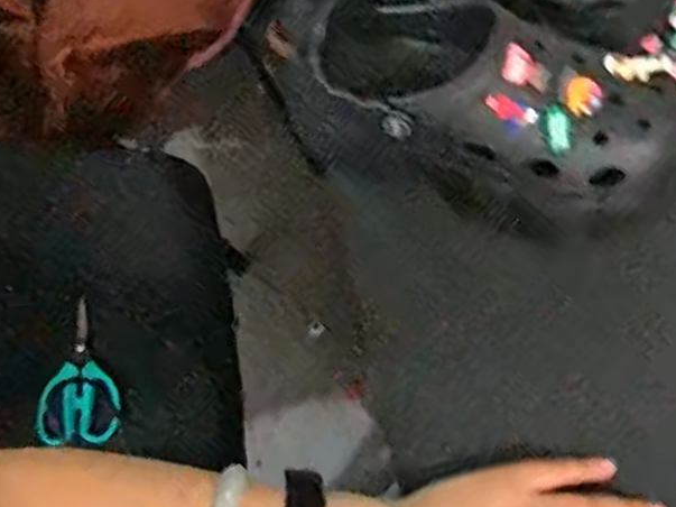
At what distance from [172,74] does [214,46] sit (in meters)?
0.066

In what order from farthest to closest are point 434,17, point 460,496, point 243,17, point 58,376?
point 243,17 → point 58,376 → point 434,17 → point 460,496

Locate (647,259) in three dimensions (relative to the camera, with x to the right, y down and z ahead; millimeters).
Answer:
(199, 4, 542)

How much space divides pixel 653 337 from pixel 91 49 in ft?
2.545

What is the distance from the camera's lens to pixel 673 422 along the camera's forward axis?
0.527 metres

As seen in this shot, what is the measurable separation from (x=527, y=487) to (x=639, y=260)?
0.176 metres

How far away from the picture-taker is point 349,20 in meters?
0.530

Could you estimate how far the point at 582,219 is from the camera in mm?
525

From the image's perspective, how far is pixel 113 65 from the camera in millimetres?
1050

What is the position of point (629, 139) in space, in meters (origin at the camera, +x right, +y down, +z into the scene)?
(0.167, -0.065, 0.484)

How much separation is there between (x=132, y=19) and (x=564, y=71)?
69.7cm

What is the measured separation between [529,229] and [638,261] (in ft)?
0.247

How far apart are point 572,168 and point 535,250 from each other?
70 millimetres

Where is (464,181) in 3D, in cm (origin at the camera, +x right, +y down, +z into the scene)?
(8.0, -4.6, 53.1)

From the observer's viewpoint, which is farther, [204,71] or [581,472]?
[204,71]

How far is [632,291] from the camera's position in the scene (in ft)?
1.785

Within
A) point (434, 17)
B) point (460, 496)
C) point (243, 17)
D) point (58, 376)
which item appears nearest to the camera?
point (460, 496)

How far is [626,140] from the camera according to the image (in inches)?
19.05

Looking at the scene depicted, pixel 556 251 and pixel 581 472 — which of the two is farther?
pixel 556 251

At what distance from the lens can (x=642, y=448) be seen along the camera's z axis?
530mm

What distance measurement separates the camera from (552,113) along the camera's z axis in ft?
1.574

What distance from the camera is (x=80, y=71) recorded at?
104.4 cm

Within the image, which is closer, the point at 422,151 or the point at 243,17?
the point at 422,151
